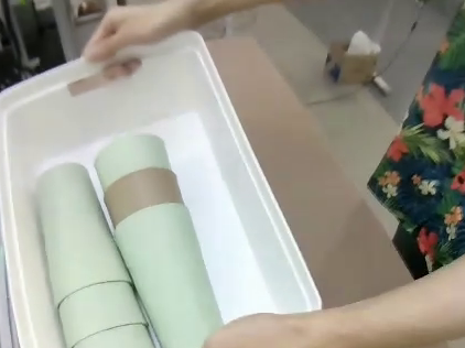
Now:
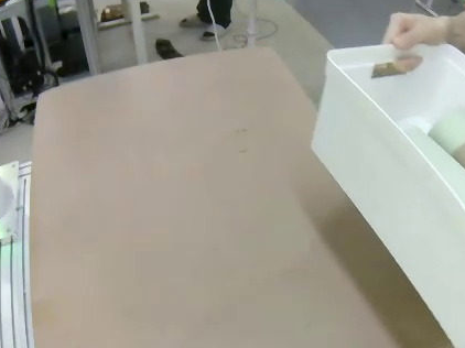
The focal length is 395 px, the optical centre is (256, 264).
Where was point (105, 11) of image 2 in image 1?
[81, 5]
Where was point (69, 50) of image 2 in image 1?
[47, 46]
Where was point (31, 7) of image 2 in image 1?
[6, 4]
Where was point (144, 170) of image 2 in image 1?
hidden
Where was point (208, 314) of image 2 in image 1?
hidden
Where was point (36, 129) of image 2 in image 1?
hidden
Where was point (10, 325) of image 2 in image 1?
out of view
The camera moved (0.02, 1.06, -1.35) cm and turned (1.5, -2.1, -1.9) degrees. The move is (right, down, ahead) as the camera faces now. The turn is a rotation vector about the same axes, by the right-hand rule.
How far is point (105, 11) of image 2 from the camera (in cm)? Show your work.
Match in image 1: (81, 5)
Lens distortion: too large to triangulate
Depth ~ 287.6 cm
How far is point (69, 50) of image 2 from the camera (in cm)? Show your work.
Match in image 1: (47, 46)
Lens distortion: too large to triangulate
Depth ~ 218.0 cm
